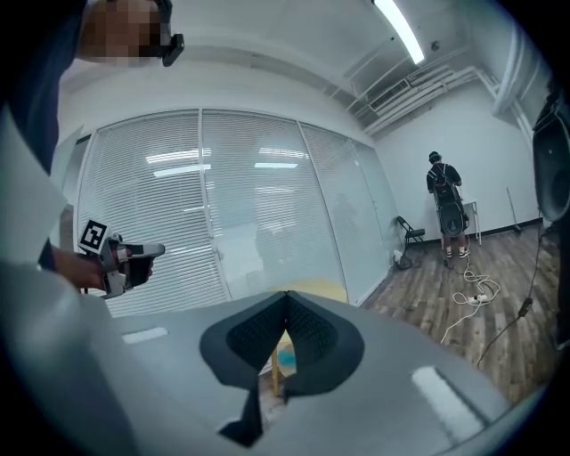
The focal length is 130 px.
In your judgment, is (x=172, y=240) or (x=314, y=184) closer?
(x=172, y=240)

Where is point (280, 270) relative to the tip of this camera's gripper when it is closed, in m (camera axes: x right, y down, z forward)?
(-0.043, 0.331, 0.991)

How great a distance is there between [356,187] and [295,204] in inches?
45.50

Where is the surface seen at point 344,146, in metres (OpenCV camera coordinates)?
(0.978, -1.317, 1.961)

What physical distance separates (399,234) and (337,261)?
2013 mm

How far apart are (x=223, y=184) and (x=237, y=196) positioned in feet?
0.494

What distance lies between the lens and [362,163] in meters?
2.118

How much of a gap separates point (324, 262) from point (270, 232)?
0.639 meters

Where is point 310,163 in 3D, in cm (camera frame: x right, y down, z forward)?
(29.3, -73.9, 151.4)

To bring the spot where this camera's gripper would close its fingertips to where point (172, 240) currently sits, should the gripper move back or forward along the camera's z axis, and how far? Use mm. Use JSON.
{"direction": "forward", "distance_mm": 670}

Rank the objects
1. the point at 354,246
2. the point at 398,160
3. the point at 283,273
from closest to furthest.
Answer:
the point at 283,273, the point at 354,246, the point at 398,160

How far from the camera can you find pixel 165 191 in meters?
0.806

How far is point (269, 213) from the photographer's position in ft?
3.818

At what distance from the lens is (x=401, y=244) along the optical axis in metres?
2.249

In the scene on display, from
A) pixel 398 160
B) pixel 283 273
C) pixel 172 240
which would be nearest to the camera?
pixel 172 240

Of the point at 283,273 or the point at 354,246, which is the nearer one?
the point at 283,273

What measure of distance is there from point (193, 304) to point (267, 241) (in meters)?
0.733

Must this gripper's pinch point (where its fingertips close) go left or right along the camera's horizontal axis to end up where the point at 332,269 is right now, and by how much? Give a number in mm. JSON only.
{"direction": "right", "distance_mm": 501}

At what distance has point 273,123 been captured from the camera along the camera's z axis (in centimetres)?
141.9

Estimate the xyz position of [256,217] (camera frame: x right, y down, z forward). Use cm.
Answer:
(-25.0, -6.0, 110.3)

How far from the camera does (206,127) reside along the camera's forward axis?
1.042 meters

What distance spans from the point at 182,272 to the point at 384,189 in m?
3.293

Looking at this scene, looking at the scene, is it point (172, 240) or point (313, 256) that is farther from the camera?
point (313, 256)

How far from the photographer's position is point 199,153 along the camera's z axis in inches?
38.15

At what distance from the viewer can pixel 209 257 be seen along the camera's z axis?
0.877 metres

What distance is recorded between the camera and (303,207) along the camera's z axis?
4.373 feet

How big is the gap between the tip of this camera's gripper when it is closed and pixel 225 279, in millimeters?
972
